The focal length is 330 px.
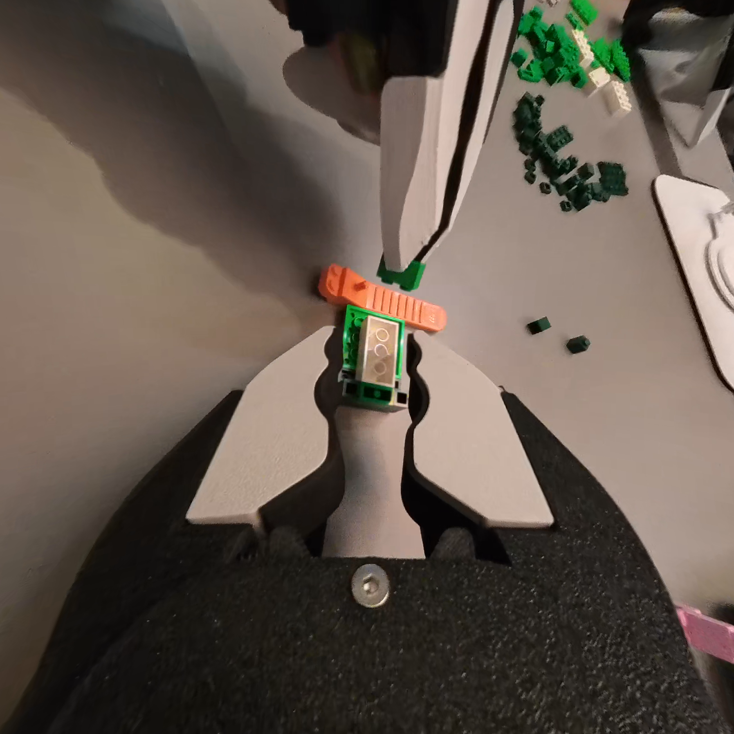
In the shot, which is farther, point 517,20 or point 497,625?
point 517,20

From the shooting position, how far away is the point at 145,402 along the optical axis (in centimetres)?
12.8

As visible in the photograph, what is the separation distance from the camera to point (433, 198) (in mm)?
99

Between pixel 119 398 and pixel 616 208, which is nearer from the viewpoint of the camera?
pixel 119 398

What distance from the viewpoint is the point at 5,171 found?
126mm

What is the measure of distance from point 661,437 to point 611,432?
0.06 metres

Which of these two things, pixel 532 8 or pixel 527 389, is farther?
pixel 532 8

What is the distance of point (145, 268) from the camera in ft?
0.45

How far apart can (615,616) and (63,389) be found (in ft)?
0.54

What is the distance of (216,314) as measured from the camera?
0.14 m

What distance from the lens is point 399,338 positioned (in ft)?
0.54

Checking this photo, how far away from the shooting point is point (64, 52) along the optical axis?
142mm

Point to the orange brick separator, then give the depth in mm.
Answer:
(380, 301), 168 mm

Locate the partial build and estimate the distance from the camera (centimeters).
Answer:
(374,360), 15.0 centimeters

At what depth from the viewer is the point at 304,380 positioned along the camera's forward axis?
0.10 m

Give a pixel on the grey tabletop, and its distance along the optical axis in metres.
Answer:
(151, 347), 0.132 metres

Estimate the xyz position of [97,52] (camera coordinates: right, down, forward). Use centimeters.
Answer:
(-12.2, -14.3, 14.7)

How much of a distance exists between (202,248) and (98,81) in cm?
8.7

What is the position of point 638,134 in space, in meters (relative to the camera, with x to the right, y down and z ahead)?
(0.286, -0.246, 0.333)

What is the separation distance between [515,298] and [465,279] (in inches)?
1.57
